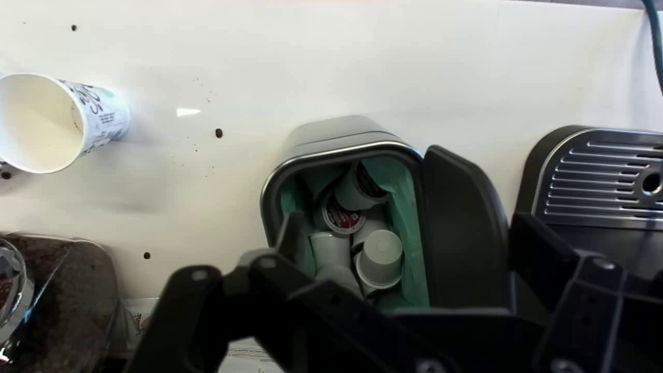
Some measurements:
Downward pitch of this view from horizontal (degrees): 75
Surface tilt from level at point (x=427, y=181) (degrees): 73
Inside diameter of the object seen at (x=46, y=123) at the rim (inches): 3
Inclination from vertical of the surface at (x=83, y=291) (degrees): 4
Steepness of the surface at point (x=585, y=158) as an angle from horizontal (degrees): 5
